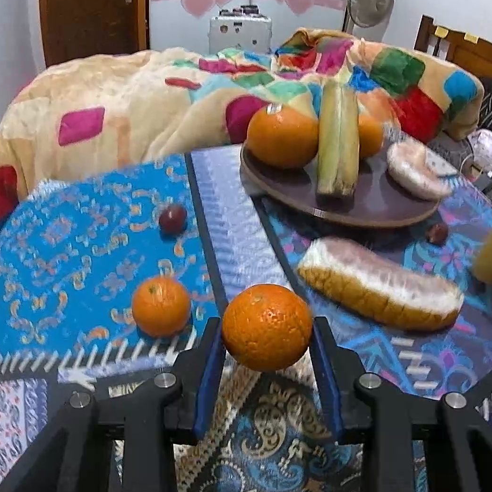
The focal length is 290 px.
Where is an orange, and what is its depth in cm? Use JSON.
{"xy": [267, 327], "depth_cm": 10.1}
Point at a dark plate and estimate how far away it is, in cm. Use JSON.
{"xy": [367, 203], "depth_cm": 23.8}
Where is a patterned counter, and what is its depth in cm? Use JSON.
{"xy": [89, 250], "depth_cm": 19.1}
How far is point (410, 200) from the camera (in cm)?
24.1
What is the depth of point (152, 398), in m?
0.07
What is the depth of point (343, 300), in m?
0.17
